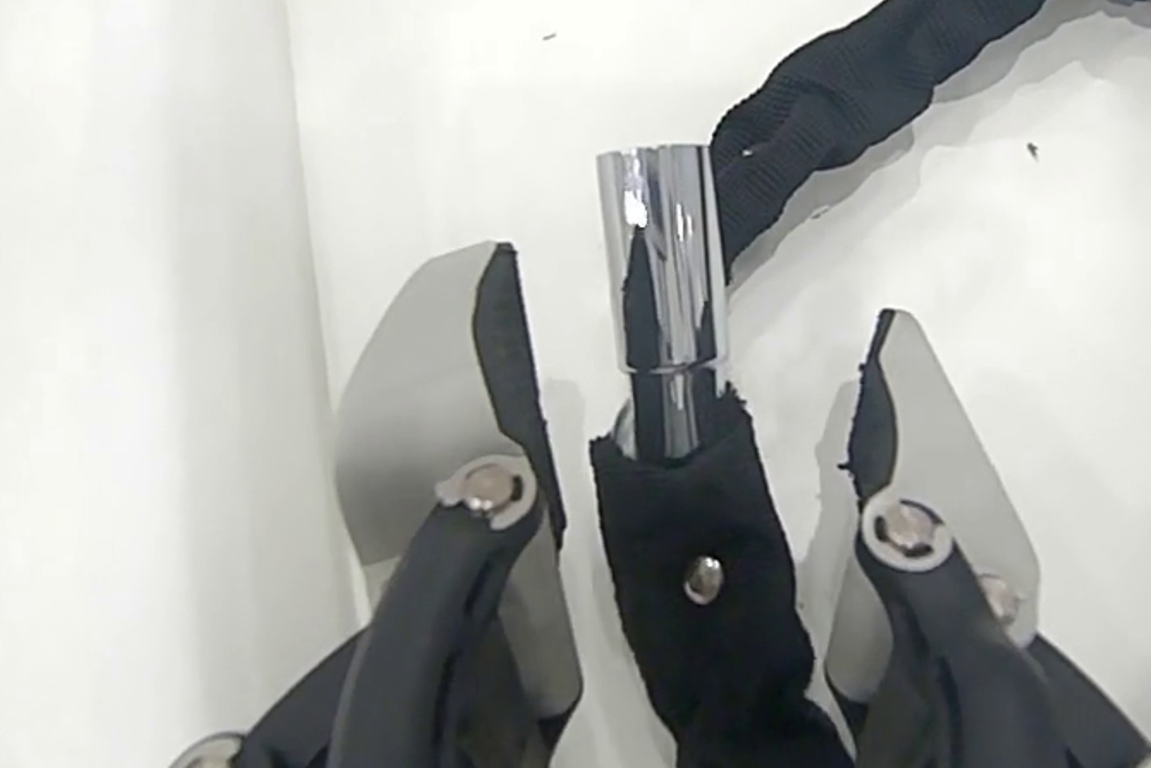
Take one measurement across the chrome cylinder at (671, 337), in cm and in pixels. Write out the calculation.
Actual size: about 4.6 cm
Endpoints: (657, 145), (680, 458)
Apparent size = sqrt((680 - 657)^2 + (458 - 145)^2) = 314 px
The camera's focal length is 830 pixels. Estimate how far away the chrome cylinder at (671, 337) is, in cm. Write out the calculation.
Distance = focal length * actual size / apparent size = 830 * 4.6 / 314 = 12.2 cm
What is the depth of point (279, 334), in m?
0.158
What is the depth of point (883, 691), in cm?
8.4
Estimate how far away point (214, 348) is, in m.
0.141
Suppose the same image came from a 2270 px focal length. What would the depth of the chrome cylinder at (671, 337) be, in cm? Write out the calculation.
Distance = focal length * actual size / apparent size = 2270 * 4.6 / 314 = 33.3 cm
